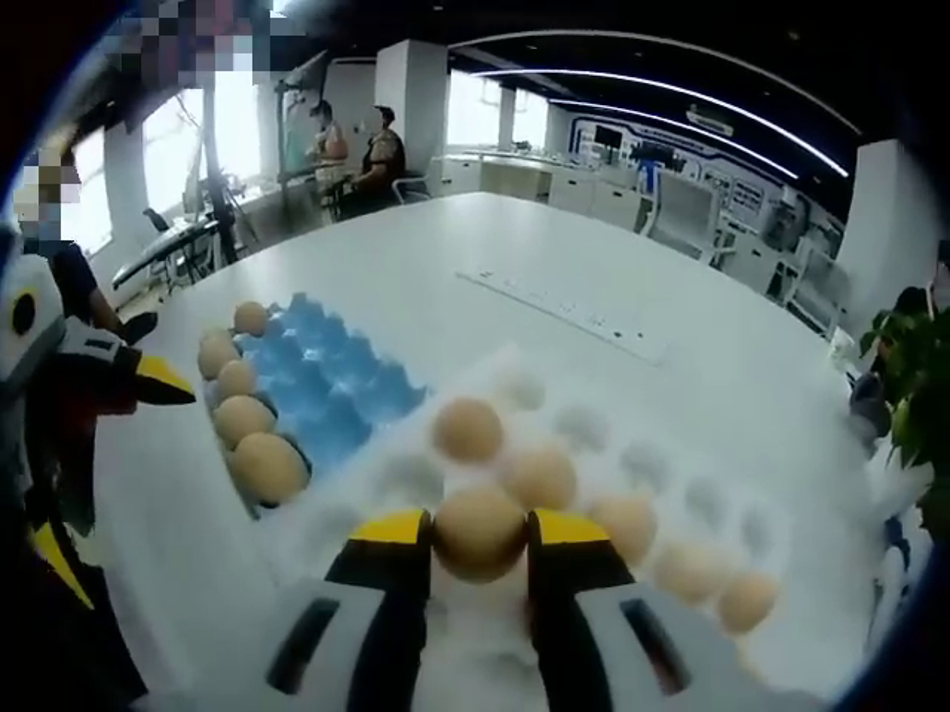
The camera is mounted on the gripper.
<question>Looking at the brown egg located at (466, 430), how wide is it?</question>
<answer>Approx. 4 centimetres.</answer>
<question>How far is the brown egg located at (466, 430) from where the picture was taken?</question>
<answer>Approx. 18 centimetres.</answer>
